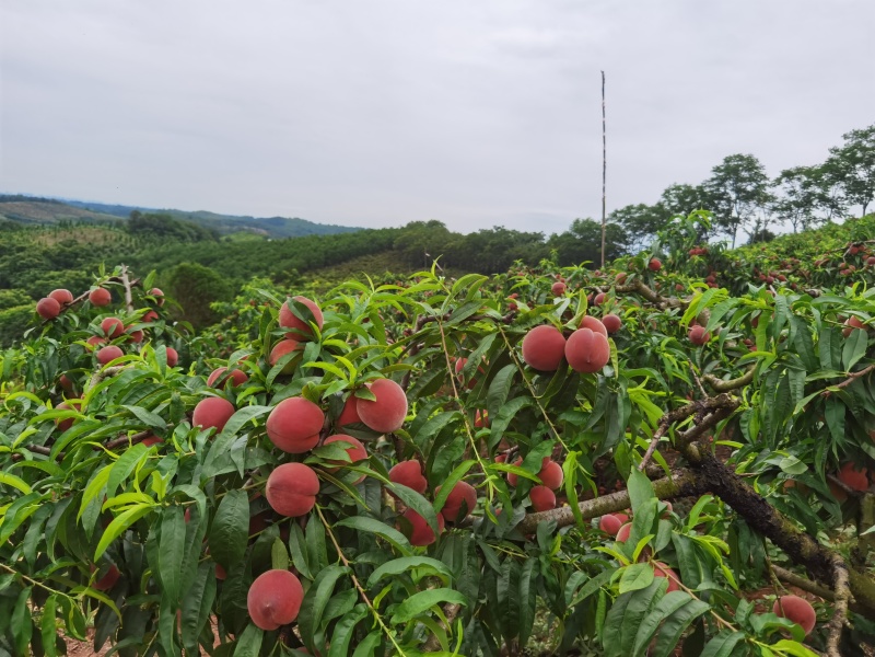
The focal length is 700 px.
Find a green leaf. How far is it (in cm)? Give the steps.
Pixel: (172, 550)
Endpoints: (170, 599), (173, 506)
Size in the image = sqrt((173 - 170)**2 + (599 - 506)**2) = 93 px
Actual size ~ 11.1 cm
Depth = focal length * actual size / size in the image = 700 * 11.1 / 93 = 83.5 cm
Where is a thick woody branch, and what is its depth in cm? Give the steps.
Pixel: (616, 500)
Endpoints: (517, 527), (697, 481)
Size in the image = sqrt((697 - 517)**2 + (527 - 481)**2) = 186 px
Actual size ~ 31.6 cm
Depth = focal length * actual size / size in the image = 700 * 31.6 / 186 = 118.9 cm
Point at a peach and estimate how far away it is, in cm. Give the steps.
Pixel: (275, 599)
Endpoints: (256, 626), (292, 573)
Size in the image = sqrt((292 - 256)**2 + (626 - 573)**2) = 64 px
Actual size ~ 8.0 cm
Depth = focal length * actual size / size in the image = 700 * 8.0 / 64 = 87.5 cm
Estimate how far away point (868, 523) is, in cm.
138.3
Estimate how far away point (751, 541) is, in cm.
126.9
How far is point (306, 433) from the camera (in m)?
0.90
